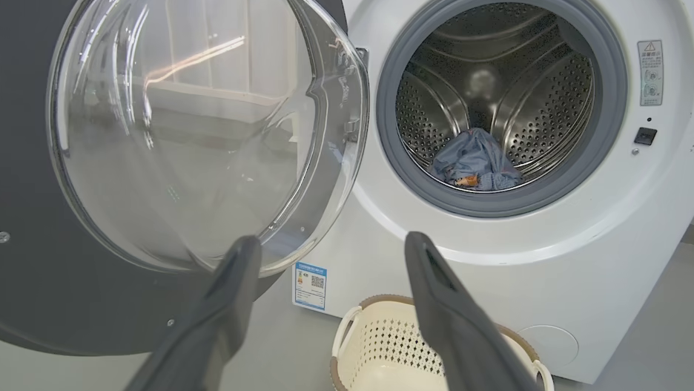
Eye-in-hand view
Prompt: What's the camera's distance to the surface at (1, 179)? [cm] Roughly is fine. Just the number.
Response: 20

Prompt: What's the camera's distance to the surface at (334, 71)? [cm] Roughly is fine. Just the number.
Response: 37

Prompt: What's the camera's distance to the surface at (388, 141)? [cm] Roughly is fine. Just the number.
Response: 55

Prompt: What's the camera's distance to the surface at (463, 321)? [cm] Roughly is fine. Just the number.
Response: 8

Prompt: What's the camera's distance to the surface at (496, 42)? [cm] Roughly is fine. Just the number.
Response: 72

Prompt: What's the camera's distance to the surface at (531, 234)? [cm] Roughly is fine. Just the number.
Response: 56

